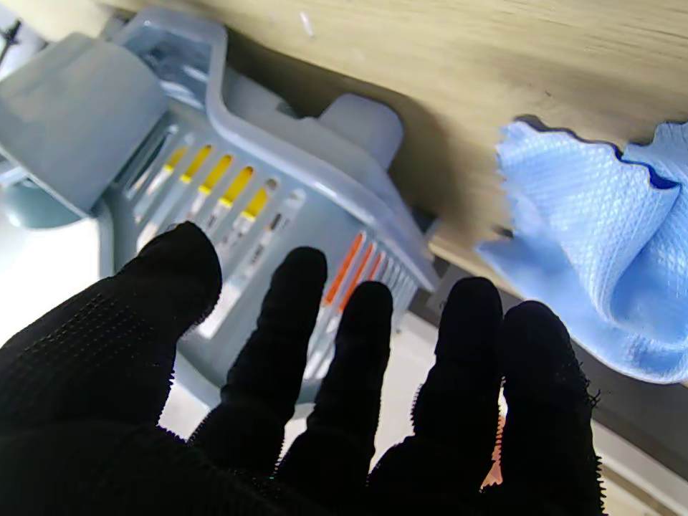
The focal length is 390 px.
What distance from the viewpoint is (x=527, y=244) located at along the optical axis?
0.297m

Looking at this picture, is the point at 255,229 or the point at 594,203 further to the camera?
the point at 255,229

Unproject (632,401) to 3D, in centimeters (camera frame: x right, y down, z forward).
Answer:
(33.8, 17.0, 48.8)

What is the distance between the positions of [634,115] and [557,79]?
2.8cm

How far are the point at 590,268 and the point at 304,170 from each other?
0.146 metres

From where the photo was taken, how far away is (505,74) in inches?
6.39

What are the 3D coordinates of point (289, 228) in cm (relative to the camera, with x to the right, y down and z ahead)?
(-3.2, -1.6, 22.0)

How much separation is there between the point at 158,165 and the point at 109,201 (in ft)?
0.136

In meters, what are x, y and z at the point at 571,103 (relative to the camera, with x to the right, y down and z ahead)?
(0.085, -0.058, 0.157)

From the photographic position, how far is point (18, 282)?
2.879 ft

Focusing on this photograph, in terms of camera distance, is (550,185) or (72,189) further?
(72,189)

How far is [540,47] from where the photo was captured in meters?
0.140

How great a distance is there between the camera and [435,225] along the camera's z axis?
40.5 centimetres

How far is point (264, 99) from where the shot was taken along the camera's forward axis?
26.0 cm

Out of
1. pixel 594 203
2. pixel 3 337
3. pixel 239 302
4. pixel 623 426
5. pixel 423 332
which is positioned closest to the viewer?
pixel 594 203

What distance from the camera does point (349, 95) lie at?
0.248 metres

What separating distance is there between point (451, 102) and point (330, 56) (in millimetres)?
75

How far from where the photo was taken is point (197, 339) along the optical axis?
210 millimetres

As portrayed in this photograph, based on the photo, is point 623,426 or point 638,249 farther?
point 623,426

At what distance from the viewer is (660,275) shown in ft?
0.647

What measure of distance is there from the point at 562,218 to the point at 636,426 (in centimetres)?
42.7

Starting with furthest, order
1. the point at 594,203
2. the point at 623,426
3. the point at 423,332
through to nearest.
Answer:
the point at 423,332 → the point at 623,426 → the point at 594,203

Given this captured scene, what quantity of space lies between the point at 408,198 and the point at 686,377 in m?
0.246
